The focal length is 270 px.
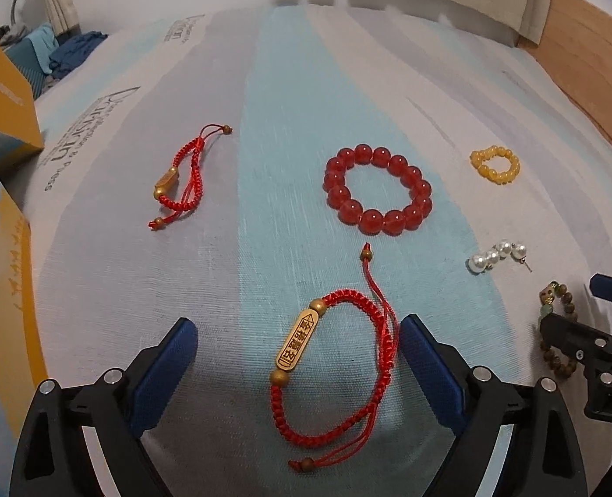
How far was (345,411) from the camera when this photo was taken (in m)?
0.097

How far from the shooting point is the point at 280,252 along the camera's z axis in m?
0.140

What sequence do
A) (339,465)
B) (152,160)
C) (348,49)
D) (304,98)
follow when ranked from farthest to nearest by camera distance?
(348,49), (304,98), (152,160), (339,465)

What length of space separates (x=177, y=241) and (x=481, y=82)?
63.3cm

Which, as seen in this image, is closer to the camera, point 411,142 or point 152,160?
point 152,160

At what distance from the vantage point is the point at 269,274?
5.20 inches

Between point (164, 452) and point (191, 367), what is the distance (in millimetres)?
44

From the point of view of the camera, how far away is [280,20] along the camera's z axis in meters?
0.548

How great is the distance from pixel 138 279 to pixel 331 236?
10.9 cm

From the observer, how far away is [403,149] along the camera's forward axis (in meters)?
0.202

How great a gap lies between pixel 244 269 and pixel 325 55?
41.6 centimetres

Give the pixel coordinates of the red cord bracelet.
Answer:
[334, 373]

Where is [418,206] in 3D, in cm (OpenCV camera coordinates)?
(7.0, -2.6, 15.6)

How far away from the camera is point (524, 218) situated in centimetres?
16.8

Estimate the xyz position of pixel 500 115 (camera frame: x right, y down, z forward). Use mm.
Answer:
(307, -207, 301)

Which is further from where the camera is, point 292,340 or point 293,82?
point 293,82

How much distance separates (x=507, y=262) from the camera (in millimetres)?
140

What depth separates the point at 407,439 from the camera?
0.090 metres
